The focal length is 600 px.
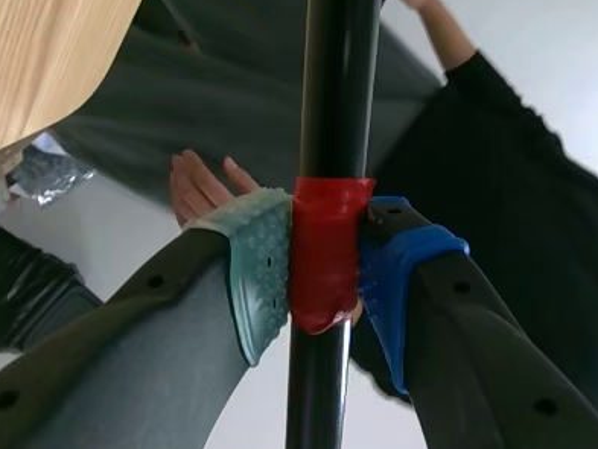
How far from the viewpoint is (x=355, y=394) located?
2.431 m

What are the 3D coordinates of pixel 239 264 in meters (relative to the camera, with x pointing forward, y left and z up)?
(0.104, 0.010, -0.007)

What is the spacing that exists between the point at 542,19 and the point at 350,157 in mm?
1622

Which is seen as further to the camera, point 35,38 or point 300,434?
point 35,38

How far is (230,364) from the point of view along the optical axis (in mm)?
108

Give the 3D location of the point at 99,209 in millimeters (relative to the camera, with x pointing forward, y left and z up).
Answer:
(2304, 724, 59)

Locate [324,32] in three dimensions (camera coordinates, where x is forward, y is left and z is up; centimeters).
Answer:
(10.5, -0.5, 3.4)

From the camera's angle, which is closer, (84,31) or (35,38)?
(35,38)

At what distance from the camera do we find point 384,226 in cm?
10.8

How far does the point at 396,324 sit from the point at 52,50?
0.338 metres

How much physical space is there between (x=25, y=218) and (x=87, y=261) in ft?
0.855

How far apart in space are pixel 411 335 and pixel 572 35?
1.640m

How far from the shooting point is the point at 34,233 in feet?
7.402

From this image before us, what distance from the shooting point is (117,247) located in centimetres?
229.9

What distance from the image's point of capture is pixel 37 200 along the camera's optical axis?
1986 millimetres

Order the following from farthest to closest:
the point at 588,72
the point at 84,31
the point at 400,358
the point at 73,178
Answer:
the point at 73,178, the point at 588,72, the point at 84,31, the point at 400,358

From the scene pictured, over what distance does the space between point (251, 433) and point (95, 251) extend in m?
0.893

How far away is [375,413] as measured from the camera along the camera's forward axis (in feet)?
7.969

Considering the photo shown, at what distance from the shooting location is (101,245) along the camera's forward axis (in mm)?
2290

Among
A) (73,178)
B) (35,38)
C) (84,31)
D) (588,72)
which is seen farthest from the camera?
(73,178)

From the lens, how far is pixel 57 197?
2024mm

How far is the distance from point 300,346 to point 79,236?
229.3cm
